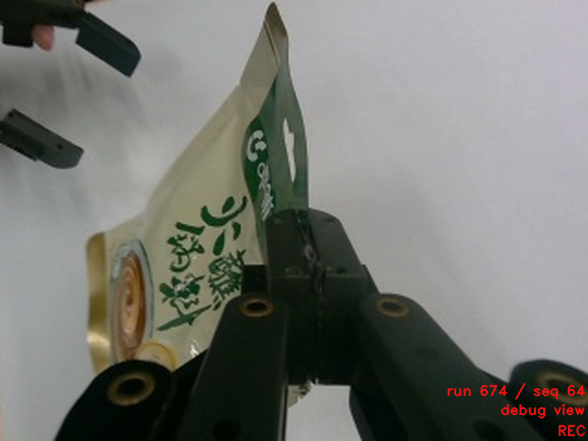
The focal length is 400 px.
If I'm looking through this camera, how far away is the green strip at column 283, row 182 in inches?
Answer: 5.3
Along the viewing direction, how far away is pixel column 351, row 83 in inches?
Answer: 11.6
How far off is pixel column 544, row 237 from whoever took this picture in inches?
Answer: 9.5
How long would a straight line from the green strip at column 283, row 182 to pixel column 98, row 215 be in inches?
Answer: 6.3
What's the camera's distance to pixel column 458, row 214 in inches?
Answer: 9.7
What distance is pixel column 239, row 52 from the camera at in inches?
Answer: 12.2
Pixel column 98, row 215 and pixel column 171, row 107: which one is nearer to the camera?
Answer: pixel column 98, row 215
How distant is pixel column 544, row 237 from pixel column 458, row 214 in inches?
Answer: 1.9
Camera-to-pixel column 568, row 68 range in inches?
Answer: 11.9
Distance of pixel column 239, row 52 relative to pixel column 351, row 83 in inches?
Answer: 3.6
